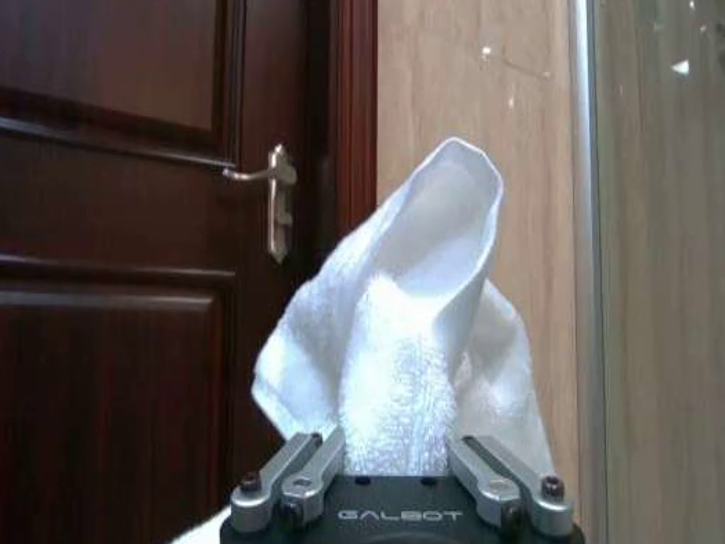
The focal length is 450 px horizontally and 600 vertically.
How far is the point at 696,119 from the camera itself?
120.4 centimetres

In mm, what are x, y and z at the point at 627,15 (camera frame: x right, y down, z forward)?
(620, -448, 1054)

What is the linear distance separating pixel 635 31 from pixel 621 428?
697 millimetres

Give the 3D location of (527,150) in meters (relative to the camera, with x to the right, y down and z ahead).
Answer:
(0.326, -0.180, 0.890)

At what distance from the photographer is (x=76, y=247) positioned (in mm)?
620

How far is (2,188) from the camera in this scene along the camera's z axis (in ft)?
1.920

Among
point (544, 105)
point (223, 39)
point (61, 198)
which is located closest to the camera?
point (61, 198)

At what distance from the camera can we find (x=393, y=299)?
204 millimetres

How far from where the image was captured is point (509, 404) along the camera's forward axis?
0.230 m

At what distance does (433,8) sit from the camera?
2.635 feet

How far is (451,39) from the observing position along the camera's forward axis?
0.819 metres

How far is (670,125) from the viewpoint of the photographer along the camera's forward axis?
1134 millimetres

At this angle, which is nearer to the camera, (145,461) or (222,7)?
(145,461)

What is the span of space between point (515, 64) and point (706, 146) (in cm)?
71.6

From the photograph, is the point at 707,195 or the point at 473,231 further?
the point at 707,195

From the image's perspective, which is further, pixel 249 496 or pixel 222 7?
pixel 222 7

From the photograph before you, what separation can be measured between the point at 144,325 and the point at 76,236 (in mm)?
127

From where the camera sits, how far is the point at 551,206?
90.9 cm

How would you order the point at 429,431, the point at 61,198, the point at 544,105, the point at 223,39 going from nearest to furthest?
the point at 429,431 → the point at 61,198 → the point at 223,39 → the point at 544,105

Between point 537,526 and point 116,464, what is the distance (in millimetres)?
659

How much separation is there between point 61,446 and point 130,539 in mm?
136

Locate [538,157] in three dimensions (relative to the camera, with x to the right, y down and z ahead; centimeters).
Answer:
(35.3, -17.2, 90.3)

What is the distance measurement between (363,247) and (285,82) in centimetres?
60.5
